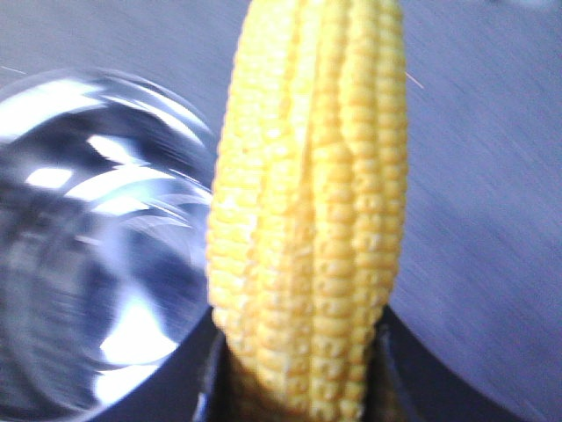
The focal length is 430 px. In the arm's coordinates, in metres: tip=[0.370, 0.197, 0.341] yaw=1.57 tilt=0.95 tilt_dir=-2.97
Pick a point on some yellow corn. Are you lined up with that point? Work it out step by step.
Yellow corn: at (312, 202)
Where the gripper would land, going straight down: (286, 318)
Gap right in the image ~ 0.016 m
Gap up in the image ~ 0.006 m
Image right, in the arm's axes = (cos(yaw), sin(yaw)) = (cos(1.57), sin(1.57)) = (0.001, 1.000)
Image up, in the arm's axes = (-sin(yaw), cos(yaw)) = (-1.000, 0.001)
Move = gap right * image right + gap up * image up = 0.016 * (0.001, 1.000) + 0.006 * (-1.000, 0.001) = (-0.006, 0.016) m
Target = tip + move = (0.370, 0.197) + (-0.006, 0.016) = (0.364, 0.213) m
Distance to move = sqrt((-0.006)**2 + 0.016**2) = 0.017 m
Lined up (within 0.02 m)? 0.017 < 0.02, so yes
